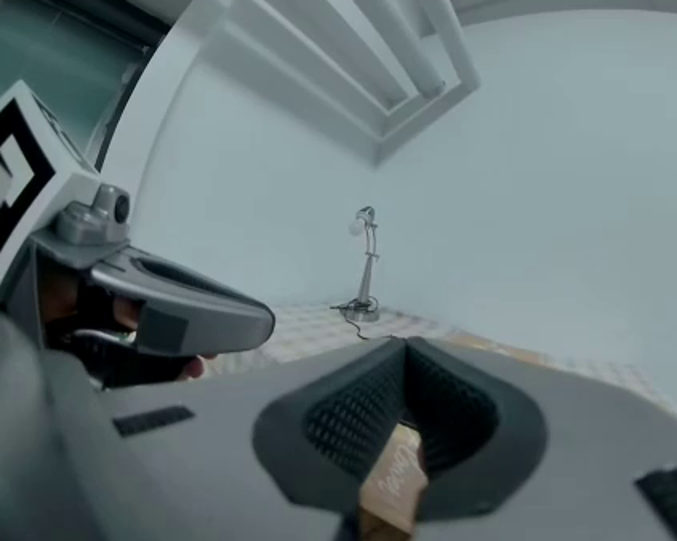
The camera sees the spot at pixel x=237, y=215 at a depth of 0.811 meters.
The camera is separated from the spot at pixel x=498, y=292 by 0.746 meters.
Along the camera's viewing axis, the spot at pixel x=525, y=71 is 0.608 meters out.
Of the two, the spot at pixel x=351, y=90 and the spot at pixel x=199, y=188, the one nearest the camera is the spot at pixel x=199, y=188.
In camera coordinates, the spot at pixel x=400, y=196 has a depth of 1.063 meters.
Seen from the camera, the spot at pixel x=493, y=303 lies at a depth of 0.759 meters.
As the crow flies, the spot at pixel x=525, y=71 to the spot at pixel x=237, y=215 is 1.343 meters.
